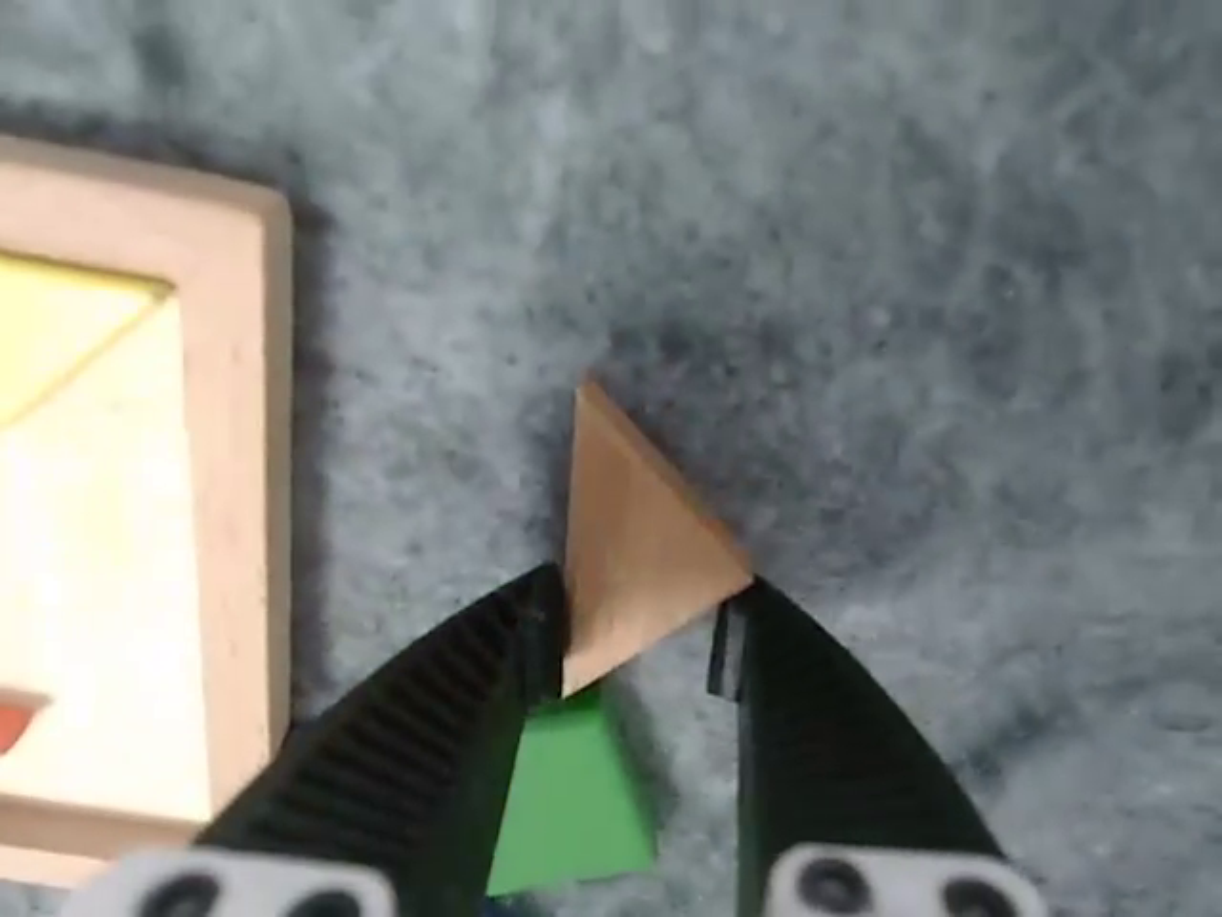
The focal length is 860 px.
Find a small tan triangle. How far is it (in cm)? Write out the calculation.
Position in the image: (652, 562)
Edges: (568, 537), (732, 540)
Size in pixels = √((732 − 568)² + (540 − 537)²) = 164 px
Real size ≈ 2.2 cm
Distance = focal length × real size / size in pixels = 860 × 2.2 / 164 = 11.5 cm
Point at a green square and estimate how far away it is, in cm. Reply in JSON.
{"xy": [579, 822], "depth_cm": 13.7}
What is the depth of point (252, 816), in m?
0.081
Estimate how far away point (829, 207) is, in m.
0.097
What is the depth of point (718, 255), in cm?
10.0
